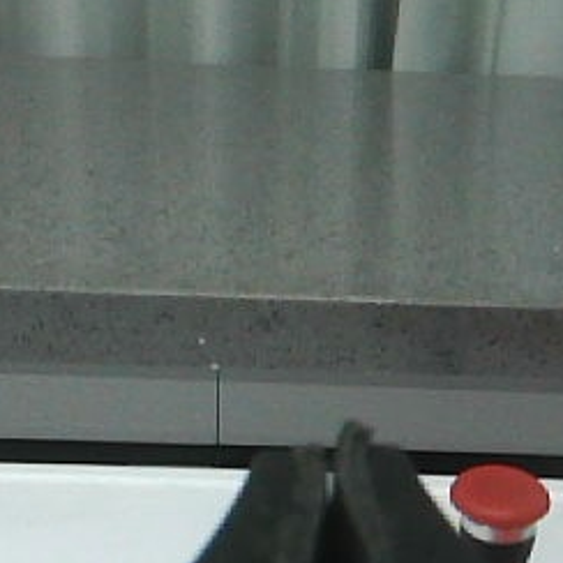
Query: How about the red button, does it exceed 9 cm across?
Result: no
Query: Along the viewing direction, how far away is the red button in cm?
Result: 43.2 cm
